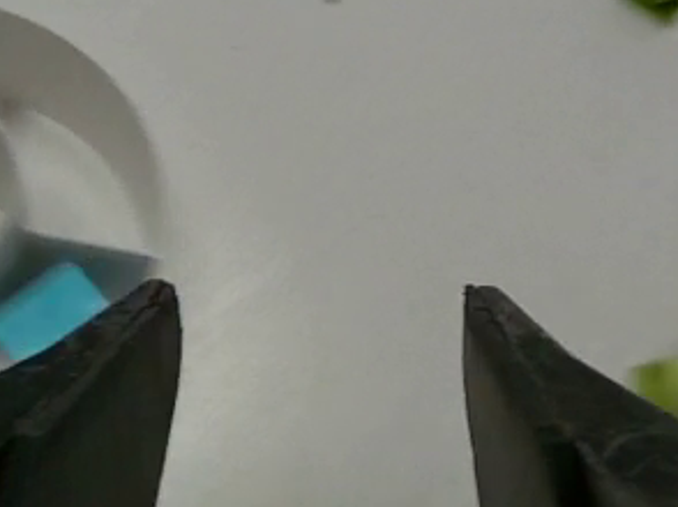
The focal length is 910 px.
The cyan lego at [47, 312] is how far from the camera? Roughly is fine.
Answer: 11 in
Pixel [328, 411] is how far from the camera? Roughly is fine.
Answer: 15 in
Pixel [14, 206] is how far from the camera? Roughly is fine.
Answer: 10 in
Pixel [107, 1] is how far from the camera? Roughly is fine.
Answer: 16 in
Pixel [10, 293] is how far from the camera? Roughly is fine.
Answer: 11 in
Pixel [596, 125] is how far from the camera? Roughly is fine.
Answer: 18 in
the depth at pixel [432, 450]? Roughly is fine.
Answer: 15 in
